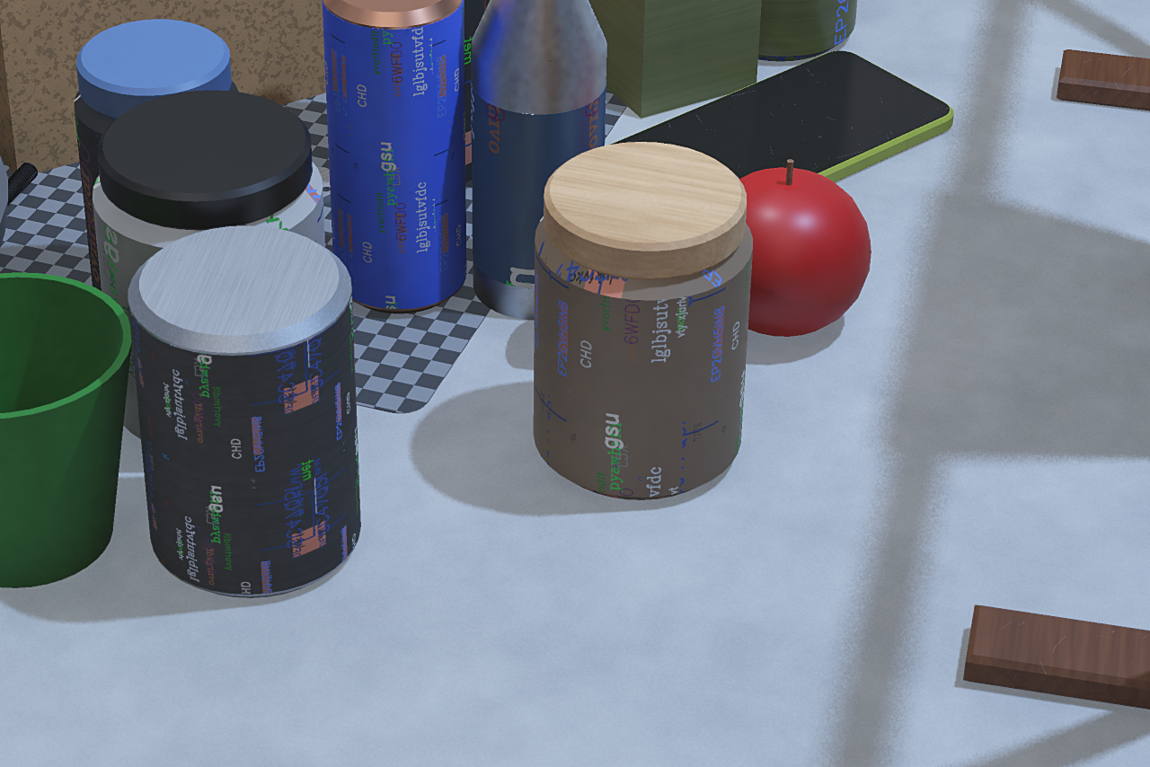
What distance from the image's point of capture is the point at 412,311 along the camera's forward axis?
110.4cm

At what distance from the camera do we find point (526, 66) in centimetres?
104.0

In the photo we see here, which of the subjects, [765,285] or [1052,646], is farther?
[765,285]

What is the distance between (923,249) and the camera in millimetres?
1151

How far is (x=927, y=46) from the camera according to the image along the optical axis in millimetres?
1292

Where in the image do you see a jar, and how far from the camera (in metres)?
(641, 320), 0.959 metres

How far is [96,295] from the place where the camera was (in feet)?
3.176

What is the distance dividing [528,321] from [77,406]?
236 mm

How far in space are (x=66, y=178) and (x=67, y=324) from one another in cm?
21.8

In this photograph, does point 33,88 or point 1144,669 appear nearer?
point 1144,669

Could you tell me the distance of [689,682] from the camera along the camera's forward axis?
3.061ft

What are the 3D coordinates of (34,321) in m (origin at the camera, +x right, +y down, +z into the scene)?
(-0.190, -0.022, 0.984)

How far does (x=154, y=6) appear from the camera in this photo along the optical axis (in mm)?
1177

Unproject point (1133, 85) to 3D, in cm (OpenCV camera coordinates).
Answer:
(24.8, -13.2, 124.1)

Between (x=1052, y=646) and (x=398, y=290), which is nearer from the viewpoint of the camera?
(x=1052, y=646)

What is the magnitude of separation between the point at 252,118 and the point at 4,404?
0.444 feet

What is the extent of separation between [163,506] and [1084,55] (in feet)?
1.703

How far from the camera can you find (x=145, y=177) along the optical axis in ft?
3.174
